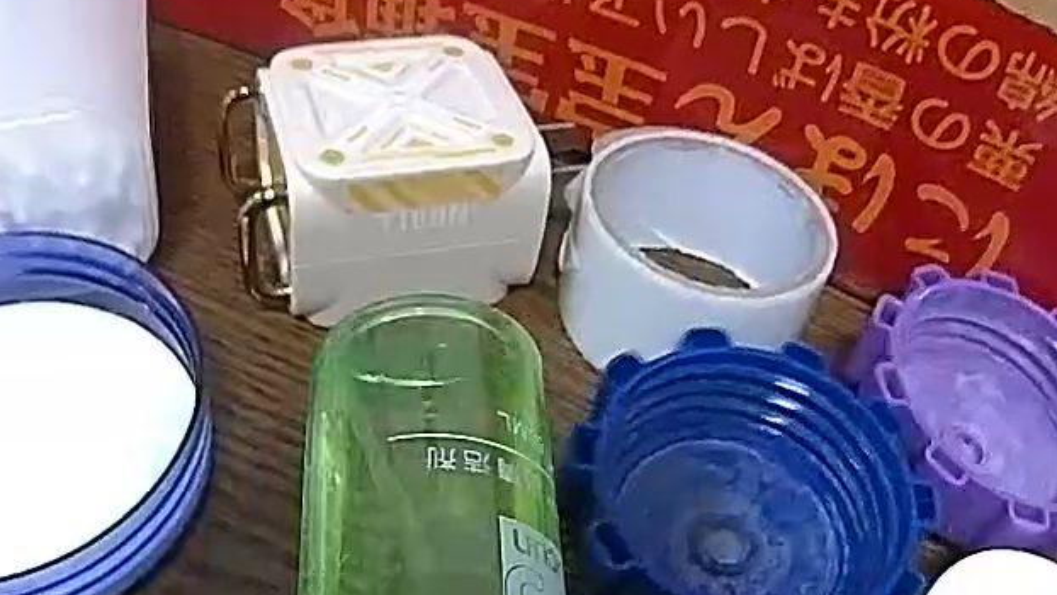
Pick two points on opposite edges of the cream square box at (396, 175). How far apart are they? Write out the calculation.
Actual size ~ 4.8 cm
Edge pixels: (242, 193), (550, 158)
Apparent size = sqrt((550 - 242)**2 + (193 - 158)**2) = 310 px
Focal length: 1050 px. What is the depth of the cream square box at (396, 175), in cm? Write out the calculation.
Depth = focal length * actual size / apparent size = 1050 * 4.8 / 310 = 16.3 cm
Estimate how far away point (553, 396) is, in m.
0.168
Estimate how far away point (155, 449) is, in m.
0.152
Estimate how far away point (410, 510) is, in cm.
11.4
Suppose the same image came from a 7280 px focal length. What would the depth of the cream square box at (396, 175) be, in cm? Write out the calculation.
Depth = focal length * actual size / apparent size = 7280 * 4.8 / 310 = 112.7 cm
